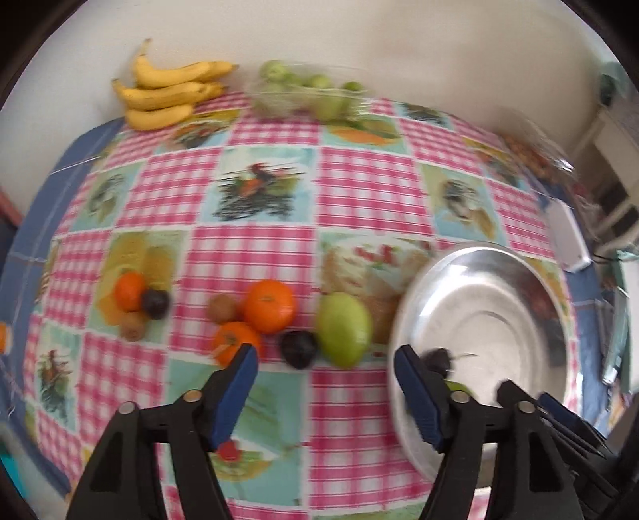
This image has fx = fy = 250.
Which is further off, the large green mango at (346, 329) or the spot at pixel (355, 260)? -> The spot at pixel (355, 260).
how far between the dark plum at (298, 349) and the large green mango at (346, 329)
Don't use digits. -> Thirty-five millimetres.
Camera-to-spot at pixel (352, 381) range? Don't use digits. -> One hundred seventy-seven millimetres.
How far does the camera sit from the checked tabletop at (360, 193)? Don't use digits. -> Two hundred forty-eight millimetres.
